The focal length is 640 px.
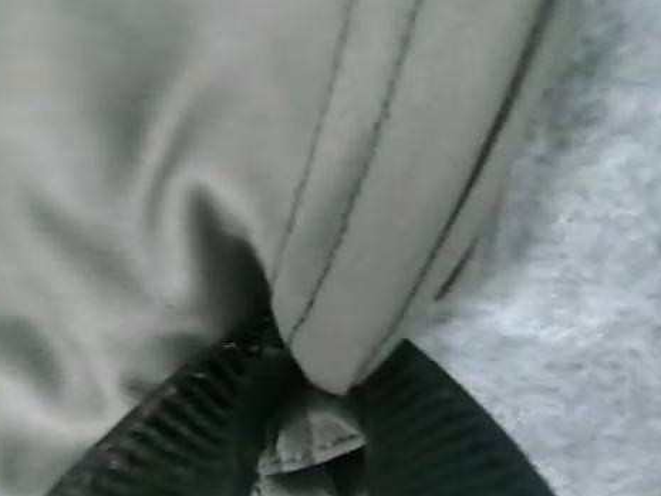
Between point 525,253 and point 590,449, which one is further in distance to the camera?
point 590,449

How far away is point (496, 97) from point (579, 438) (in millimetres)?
72

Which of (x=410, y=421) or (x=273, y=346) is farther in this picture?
(x=273, y=346)

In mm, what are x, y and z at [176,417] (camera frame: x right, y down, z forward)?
(-24, 27, 101)

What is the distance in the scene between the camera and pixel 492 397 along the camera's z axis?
12.6 cm

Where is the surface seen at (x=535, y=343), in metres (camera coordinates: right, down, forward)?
(0.037, 0.017, 0.118)

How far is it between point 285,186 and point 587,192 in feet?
0.170

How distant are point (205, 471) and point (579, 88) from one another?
7.7cm

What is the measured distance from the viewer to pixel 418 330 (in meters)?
0.119

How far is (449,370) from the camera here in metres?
0.123

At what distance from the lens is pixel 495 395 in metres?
0.126

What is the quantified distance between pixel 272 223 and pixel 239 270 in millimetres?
13

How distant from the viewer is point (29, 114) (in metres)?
0.119

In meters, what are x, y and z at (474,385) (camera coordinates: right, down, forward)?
(0.028, 0.027, 0.125)

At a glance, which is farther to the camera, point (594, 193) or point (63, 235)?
point (63, 235)

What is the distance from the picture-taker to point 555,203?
0.338ft

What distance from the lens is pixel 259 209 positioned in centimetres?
12.2

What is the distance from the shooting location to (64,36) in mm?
112

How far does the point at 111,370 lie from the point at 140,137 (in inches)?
2.16

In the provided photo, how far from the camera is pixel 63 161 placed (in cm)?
12.3

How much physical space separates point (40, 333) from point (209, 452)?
0.067m
